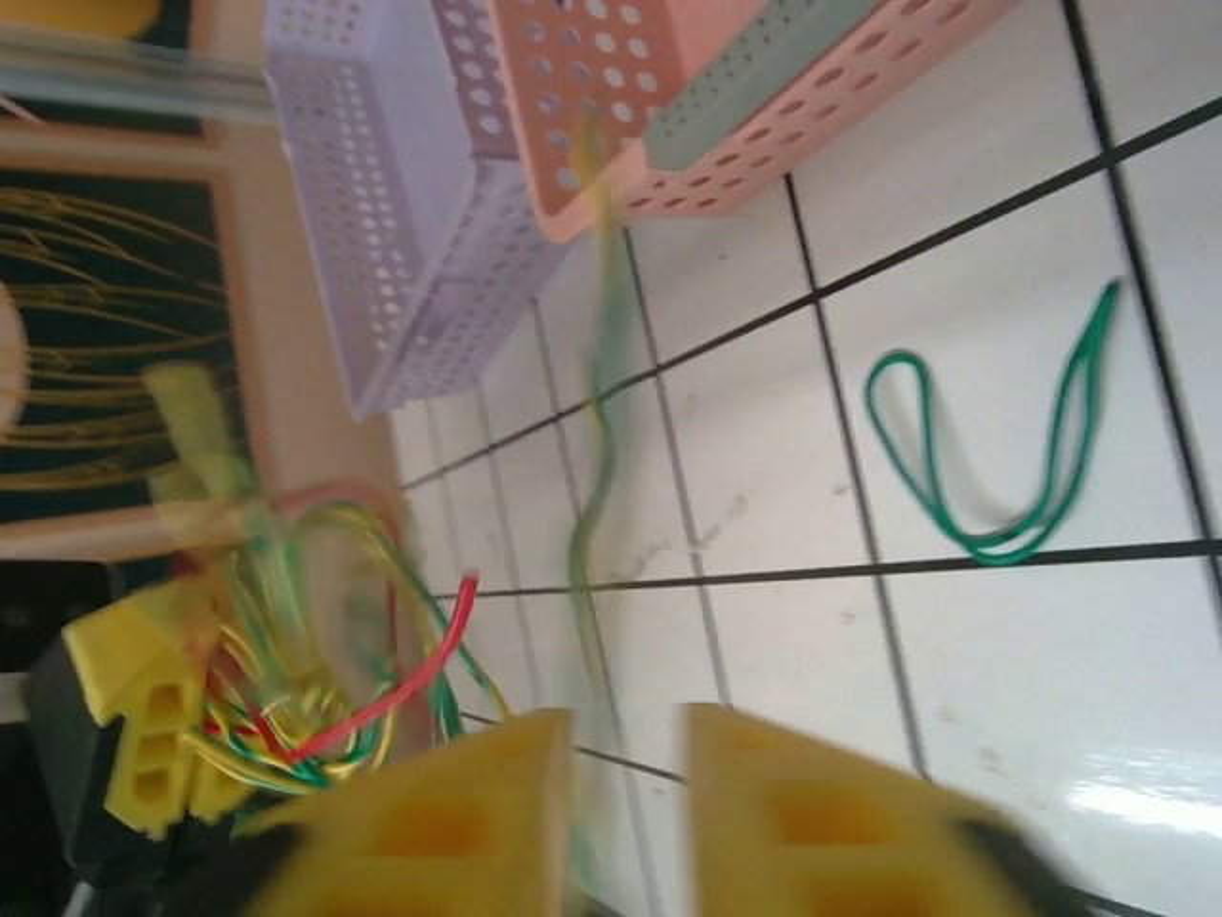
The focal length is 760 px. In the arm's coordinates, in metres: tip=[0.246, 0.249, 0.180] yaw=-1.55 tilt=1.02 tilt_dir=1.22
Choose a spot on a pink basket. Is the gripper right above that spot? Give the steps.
Pink basket: at (617, 56)
Where the gripper would land: (1204, 537)
Error right in the picture ≈ -0.190 m
Error up in the picture ≈ 0.163 m
Picture right, in the arm's axes = (cos(yaw), sin(yaw)) = (cos(-1.55), sin(-1.55)) = (0.021, -1.000)
Picture up, in the arm's axes = (-sin(yaw), cos(yaw)) = (1.000, 0.021)
Move = error right × picture right + error up × picture up = -0.190 × (0.021, -1.000) + 0.163 × (1.000, 0.021) = (0.159, 0.193) m
Target = tip + move = (0.246, 0.249) + (0.159, 0.193) = (0.405, 0.442) m
Length of the move = √(0.159² + 0.193²) = 0.250 m
Lined up (within 0.02 m)? 0.250 ≥ 0.02, so no
